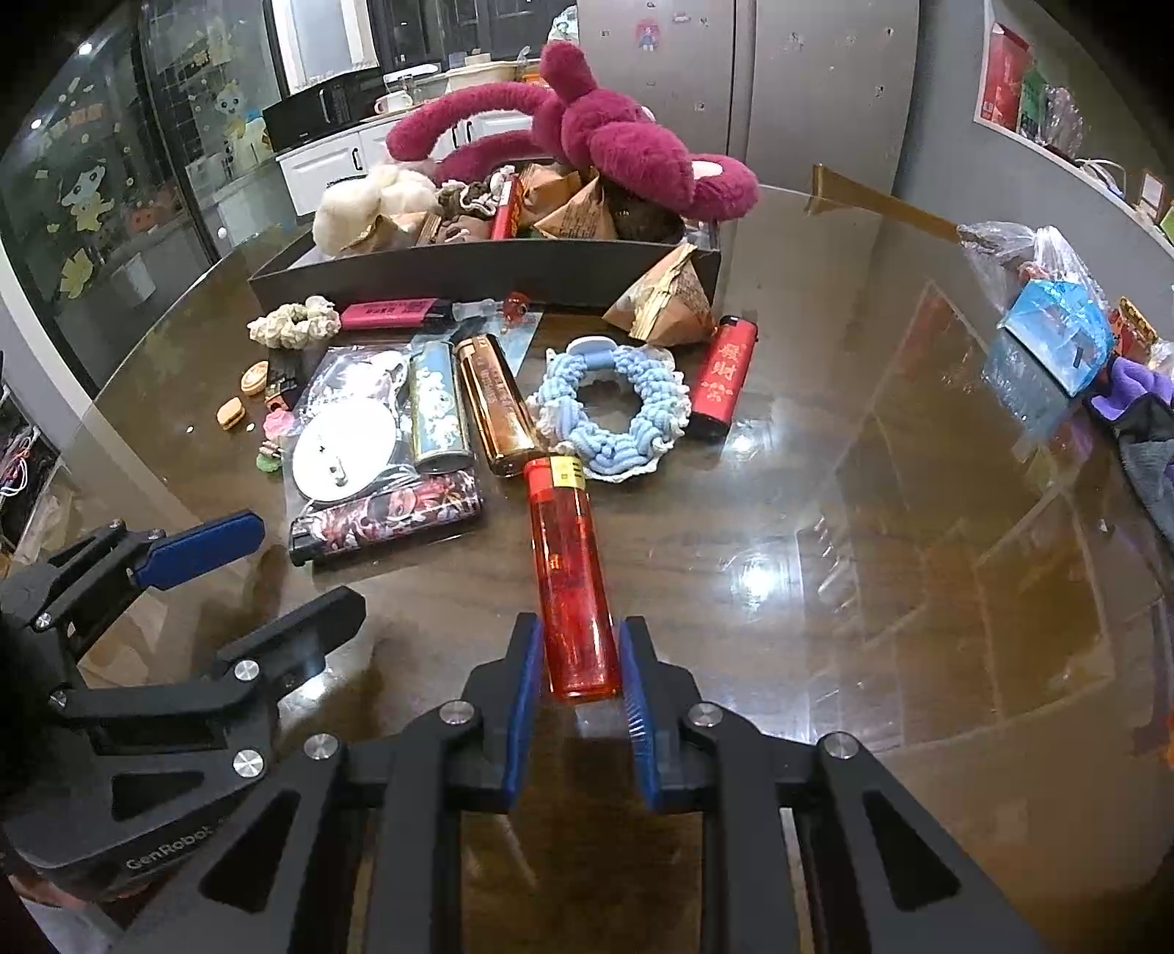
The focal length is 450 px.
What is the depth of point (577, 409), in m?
0.164
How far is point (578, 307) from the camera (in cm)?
23.2
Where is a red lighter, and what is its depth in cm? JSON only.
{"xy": [723, 372], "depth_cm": 18.0}
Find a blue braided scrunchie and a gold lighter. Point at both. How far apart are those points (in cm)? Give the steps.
Blue braided scrunchie: at (609, 455), depth ≈ 16.1 cm
Gold lighter: at (499, 412), depth ≈ 17.2 cm
Gap in the image plane ≈ 4.6 cm
Depth gap = 17.2 − 16.1 = 1.1 cm
Total distance = √(gap in the image plane² + depth gap²) = √(4.6² + 1.1²) = 4.7 cm
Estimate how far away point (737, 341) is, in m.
0.192
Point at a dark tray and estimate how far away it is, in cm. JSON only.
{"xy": [569, 273], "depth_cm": 20.8}
